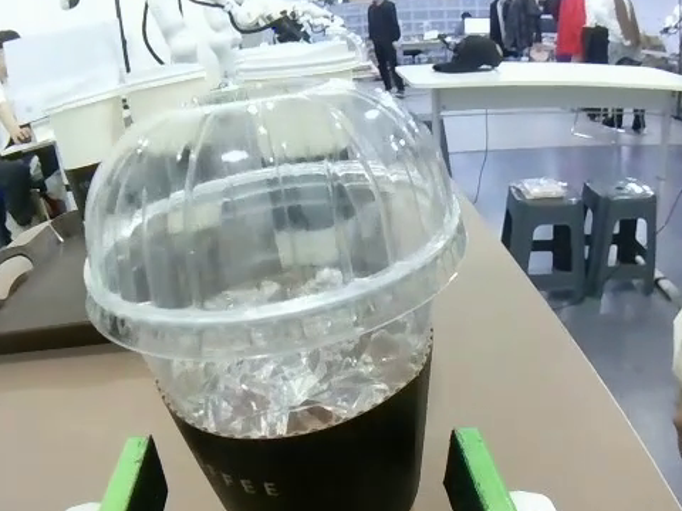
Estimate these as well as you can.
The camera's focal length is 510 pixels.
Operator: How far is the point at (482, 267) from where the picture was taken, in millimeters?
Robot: ~398mm
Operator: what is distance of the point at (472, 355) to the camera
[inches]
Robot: ~11.8in
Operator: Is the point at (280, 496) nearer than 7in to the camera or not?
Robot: yes
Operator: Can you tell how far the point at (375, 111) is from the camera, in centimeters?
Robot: ~10.9cm
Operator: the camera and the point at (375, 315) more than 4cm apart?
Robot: yes
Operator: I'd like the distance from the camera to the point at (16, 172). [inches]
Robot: ~91.9in
